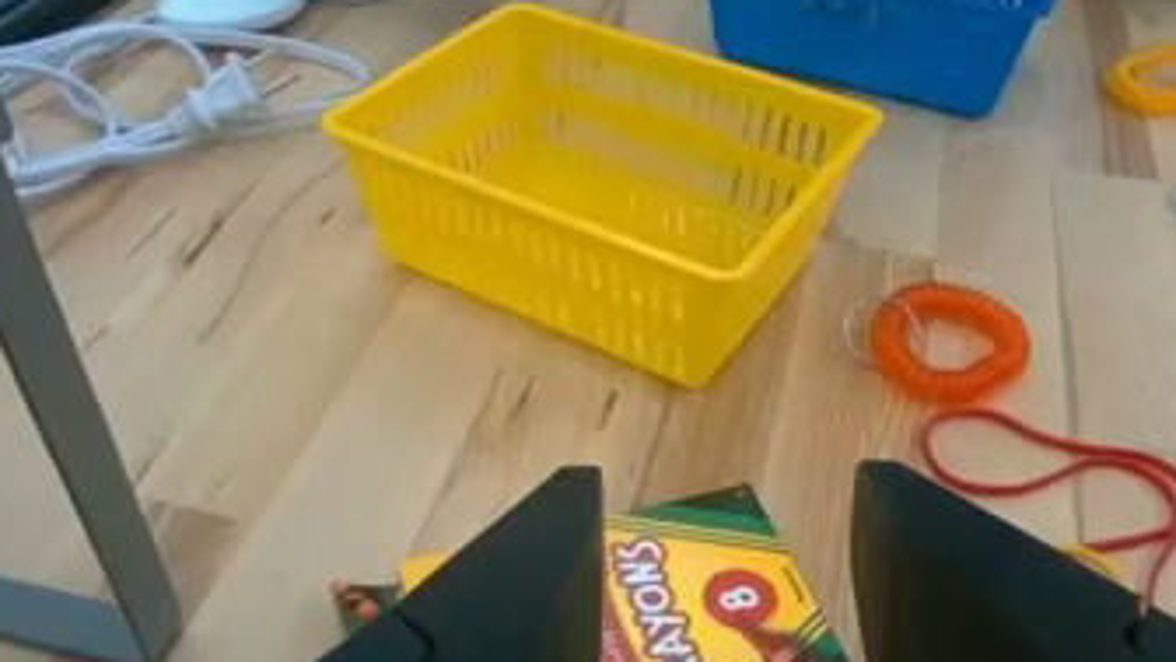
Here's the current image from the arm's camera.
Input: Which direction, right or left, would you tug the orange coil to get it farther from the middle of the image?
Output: right
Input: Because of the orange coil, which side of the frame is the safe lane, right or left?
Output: left
